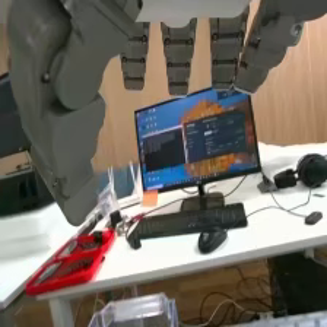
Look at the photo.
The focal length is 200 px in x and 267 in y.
**Please report the distance between the lens and point [30, 228]. Answer in inches. No need to be exact.**
34 in

**State how much farther from the camera point [151, 193] is than point [301, 295]. Answer in inches. No need to be exact.**
9 in

**closer one? point [307, 82] / point [9, 304]**
point [9, 304]

**Tell me the distance from the viewpoint to point [178, 195]. Answer in inches. No need to be exact.**
46 in

**What's the camera's distance to point [122, 97]? Answer in inches. No need to be exact.**
106 in

